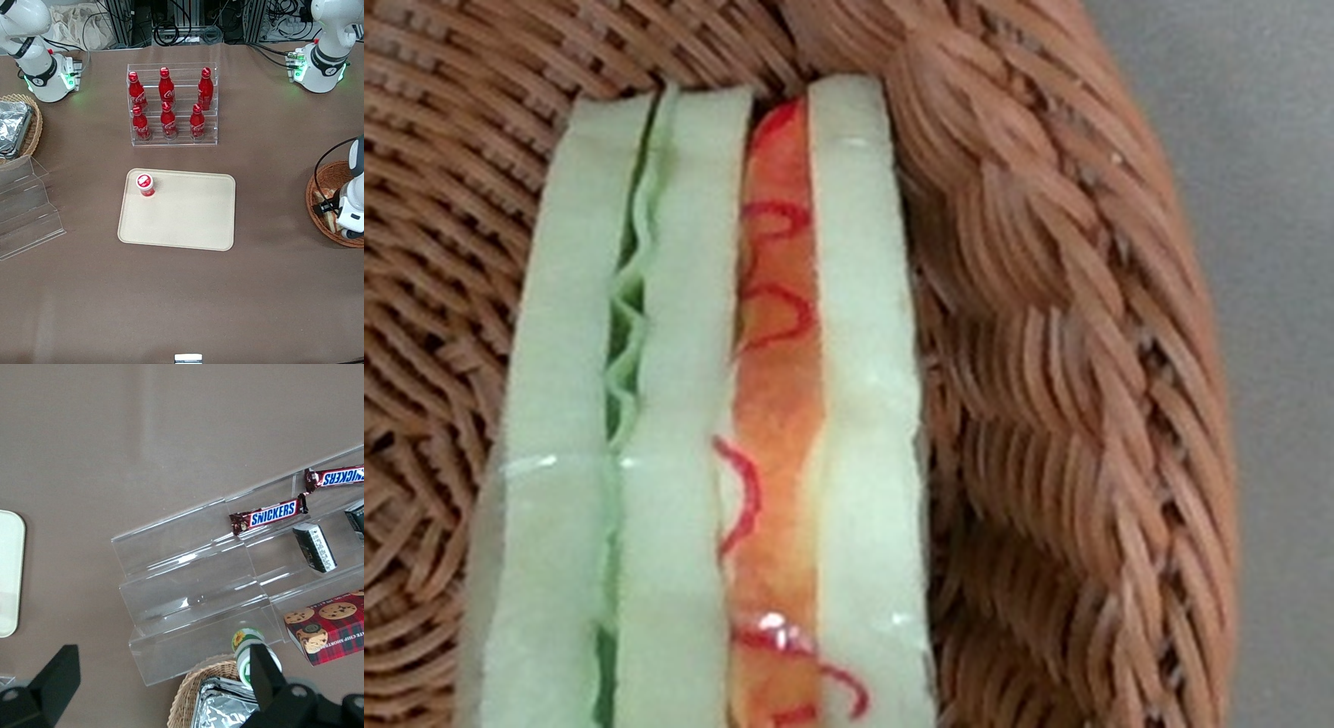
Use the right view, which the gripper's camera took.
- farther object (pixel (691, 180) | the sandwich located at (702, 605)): Pixel (691, 180)
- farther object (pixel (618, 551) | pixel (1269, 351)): Pixel (1269, 351)
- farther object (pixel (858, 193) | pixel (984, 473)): Pixel (984, 473)
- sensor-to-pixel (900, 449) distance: 0.156 m
